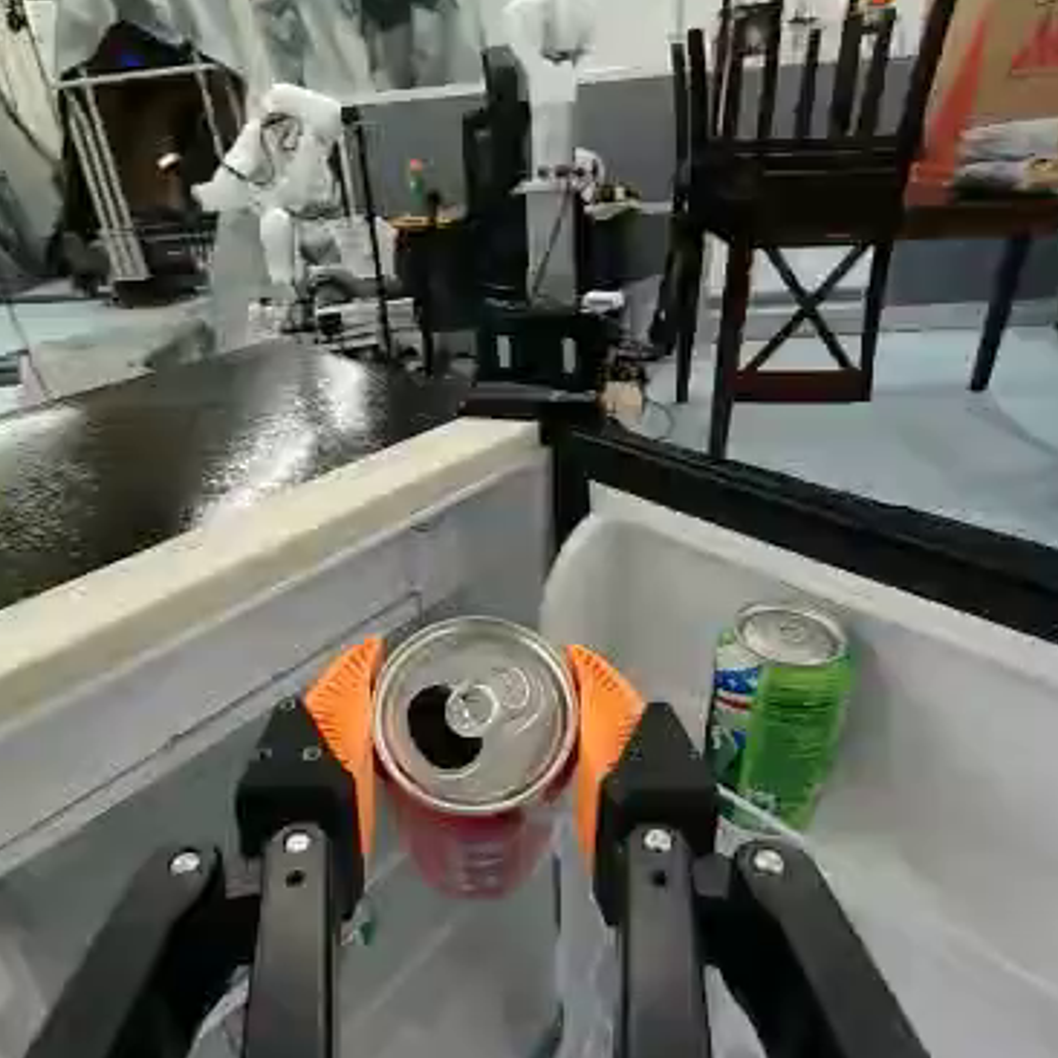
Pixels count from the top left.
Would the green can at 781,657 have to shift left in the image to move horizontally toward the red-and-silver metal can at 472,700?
yes
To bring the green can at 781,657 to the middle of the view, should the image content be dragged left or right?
left
